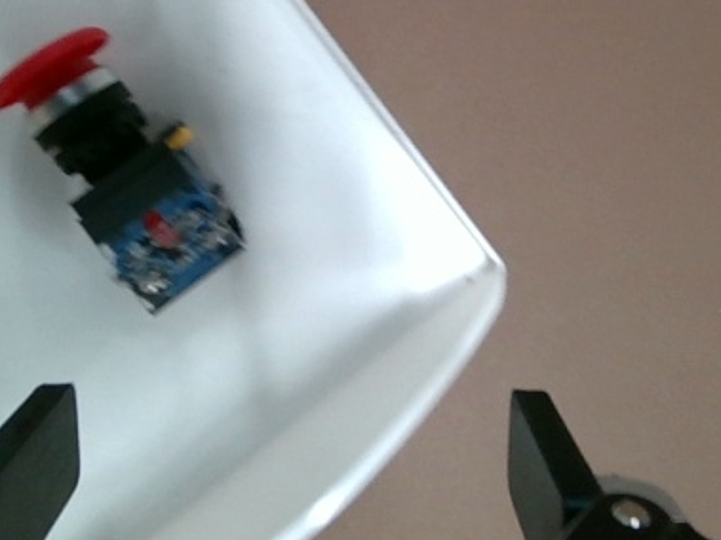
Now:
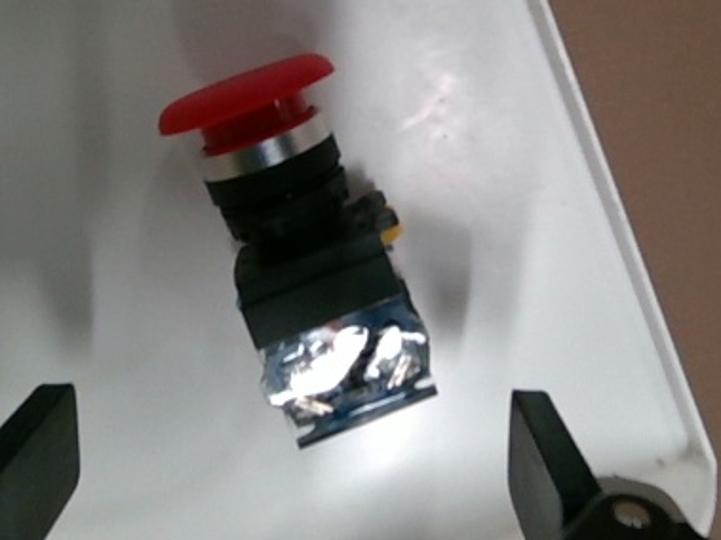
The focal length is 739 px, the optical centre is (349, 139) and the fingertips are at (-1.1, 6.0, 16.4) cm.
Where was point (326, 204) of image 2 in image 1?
[120, 128]
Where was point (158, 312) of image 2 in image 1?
[41, 256]
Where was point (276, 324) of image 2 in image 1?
[107, 226]
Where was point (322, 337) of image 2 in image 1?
[143, 227]
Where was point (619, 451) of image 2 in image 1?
[429, 275]
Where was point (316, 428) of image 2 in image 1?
[161, 297]
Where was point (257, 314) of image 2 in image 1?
[91, 223]
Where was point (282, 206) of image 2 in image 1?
[85, 137]
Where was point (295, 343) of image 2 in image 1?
[124, 237]
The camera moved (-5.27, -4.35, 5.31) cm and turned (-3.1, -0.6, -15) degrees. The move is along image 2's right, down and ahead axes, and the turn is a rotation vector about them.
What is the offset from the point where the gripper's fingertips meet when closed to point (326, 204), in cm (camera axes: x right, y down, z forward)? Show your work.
Match in image 1: (120, 128)
Lens distortion: small
Without the rotation = (120, 128) rotated by (3.1, 0.6, 15) degrees = (143, 30)
Disparity in x = 143 - 326 = -183 px
Pixels from centre = 143 - 349 = -206 px
Depth = (focal length * move right - pixels from centre * move ahead) / disparity = (739 * (-5.27) - (-206) * 5.31) / (-183) = (-3894.53 - (-1093.86)) / (-183) = -2800.67 / (-183) = 15.3 cm
Right of the camera = (x - centre x) * depth / focal length = (326 - 349) * 15.3 / 739 = -0.5 cm
Down from the camera = (y - centre y) * depth / focal length = (204 - 139) * 15.3 / 739 = 1.3 cm
From the fingertips = (right, down, depth) - fingertips = (-0.5, 1.3, 15.3) - (-1.1, 6.0, 16.4) = (0.6, -4.7, -1.1) cm
Would closing now pinch that exact spot? no
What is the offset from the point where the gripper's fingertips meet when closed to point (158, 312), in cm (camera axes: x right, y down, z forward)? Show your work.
Match in image 1: (41, 256)
Lens distortion: small
Without the rotation = (41, 256) rotated by (3.1, 0.6, 15) degrees = (37, 134)
Disparity in y = 134 - 312 = -178 px
Pixels from centre = 134 - 139 = -5 px
Depth = (focal length * move down - pixels from centre * move ahead) / disparity = (739 * (-4.35) - (-5) * 5.31) / (-178) = (-3214.65 - (-26.55)) / (-178) = -3188.1 / (-178) = 17.9 cm
Right of the camera = (x - centre x) * depth / focal length = (158 - 349) * 17.9 / 739 = -4.6 cm
Down from the camera = (y - centre y) * depth / focal length = (312 - 139) * 17.9 / 739 = 4.2 cm
From the fingertips = (right, down, depth) - fingertips = (-4.6, 4.2, 17.9) - (-1.1, 6.0, 16.4) = (-3.5, -1.8, 1.5) cm
Would closing now pinch that exact spot? no
